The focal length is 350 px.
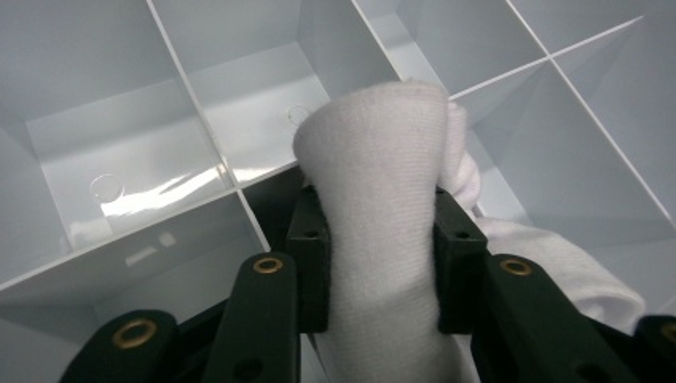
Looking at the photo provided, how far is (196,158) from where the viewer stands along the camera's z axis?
0.26m

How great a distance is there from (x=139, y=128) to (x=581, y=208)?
1.068 ft

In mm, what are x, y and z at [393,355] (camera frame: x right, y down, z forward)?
(13, 38, 80)

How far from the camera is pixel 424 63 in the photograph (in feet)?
1.07

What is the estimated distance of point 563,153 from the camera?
0.24 meters

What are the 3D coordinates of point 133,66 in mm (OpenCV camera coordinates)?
(-143, -87, 239)

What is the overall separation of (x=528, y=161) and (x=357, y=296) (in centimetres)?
23.9

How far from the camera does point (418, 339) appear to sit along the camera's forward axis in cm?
8.1

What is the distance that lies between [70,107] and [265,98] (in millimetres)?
138

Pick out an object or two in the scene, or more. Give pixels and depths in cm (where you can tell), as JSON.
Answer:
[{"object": "rolled white sock", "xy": [383, 208], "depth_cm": 8.7}, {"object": "pale grey divided tray", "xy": [192, 112]}]

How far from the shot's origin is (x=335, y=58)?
25.7 centimetres

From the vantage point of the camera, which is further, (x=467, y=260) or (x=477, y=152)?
(x=477, y=152)

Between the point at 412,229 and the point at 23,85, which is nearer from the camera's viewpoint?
the point at 412,229

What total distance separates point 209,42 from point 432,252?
0.793 feet

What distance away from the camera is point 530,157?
0.27 metres

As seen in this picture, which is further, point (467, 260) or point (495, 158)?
point (495, 158)

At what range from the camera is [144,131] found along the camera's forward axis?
25.3 cm

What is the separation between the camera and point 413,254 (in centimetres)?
8.6
